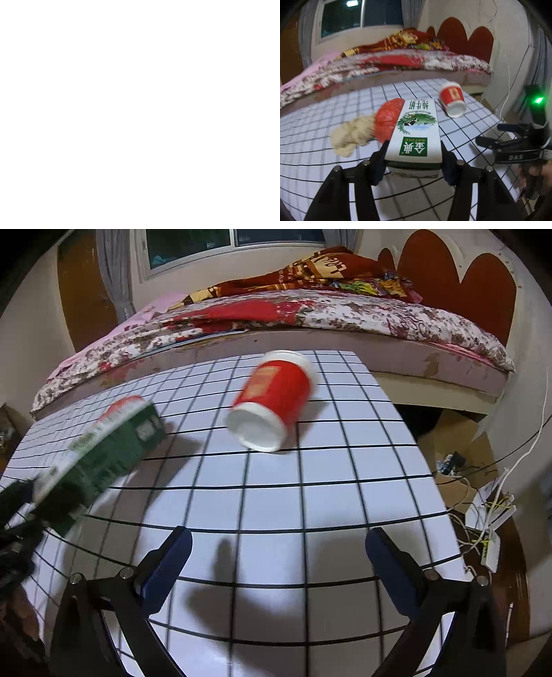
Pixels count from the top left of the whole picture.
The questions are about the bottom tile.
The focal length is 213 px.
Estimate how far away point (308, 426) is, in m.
0.208
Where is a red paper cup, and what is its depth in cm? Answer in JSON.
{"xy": [276, 401], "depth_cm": 15.7}
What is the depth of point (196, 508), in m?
0.159
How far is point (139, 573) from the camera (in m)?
0.064
